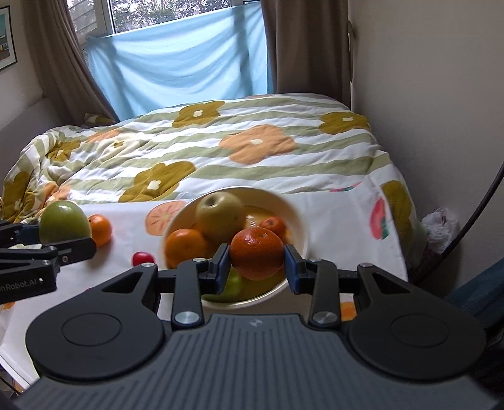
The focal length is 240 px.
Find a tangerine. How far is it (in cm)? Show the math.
Location: (256, 249)
Edge pixels: (229, 253), (283, 253)
Size in the image = 283 − 229 = 54 px
Actual size ≈ 3.1 cm
Depth = focal length × actual size ÷ size in the image = 240 × 3.1 ÷ 54 = 13.8 cm
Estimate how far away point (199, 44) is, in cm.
129.0
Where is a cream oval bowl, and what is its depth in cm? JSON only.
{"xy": [252, 197], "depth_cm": 37.0}
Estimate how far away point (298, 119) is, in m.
1.01
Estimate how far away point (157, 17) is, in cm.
113.5
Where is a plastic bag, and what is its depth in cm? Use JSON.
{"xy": [440, 224], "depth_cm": 59.4}
